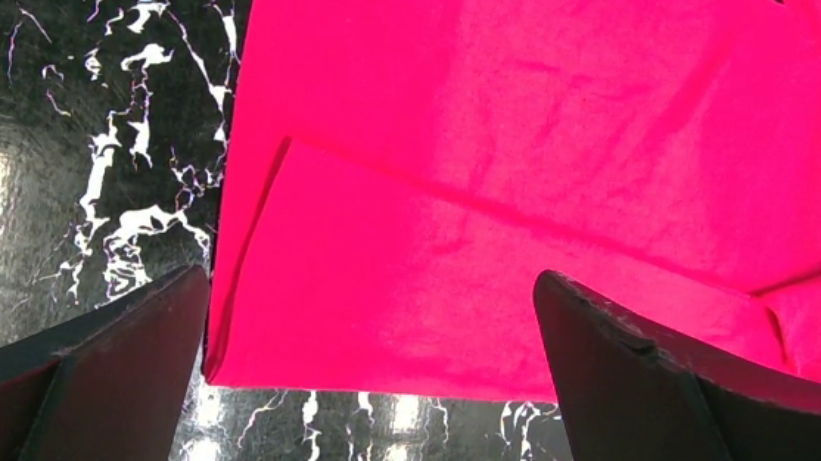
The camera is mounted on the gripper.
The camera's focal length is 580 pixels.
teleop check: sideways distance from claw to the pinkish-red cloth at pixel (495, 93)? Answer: 7.2 centimetres right
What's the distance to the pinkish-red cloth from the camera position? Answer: 34.8 centimetres
